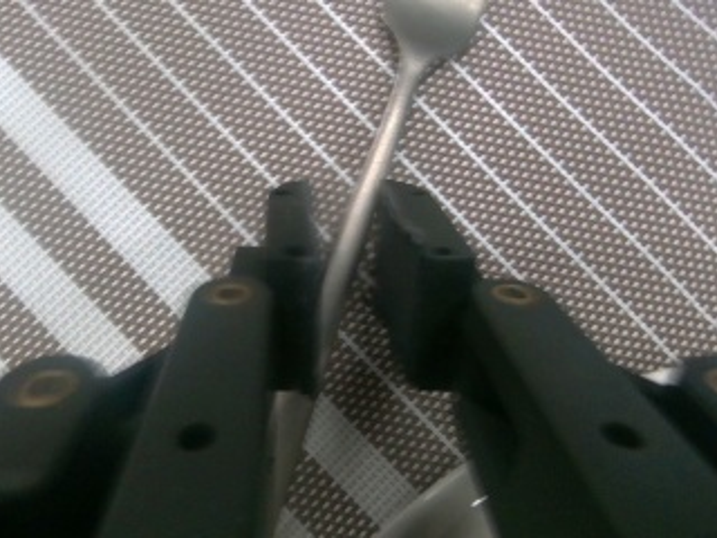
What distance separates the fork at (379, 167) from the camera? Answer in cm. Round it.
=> Approximately 11 centimeters.
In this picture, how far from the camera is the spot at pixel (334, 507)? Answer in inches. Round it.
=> Approximately 4 inches.
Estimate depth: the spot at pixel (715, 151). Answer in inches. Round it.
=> The spot at pixel (715, 151) sits about 5 inches away.
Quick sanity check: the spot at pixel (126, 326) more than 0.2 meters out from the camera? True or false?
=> false
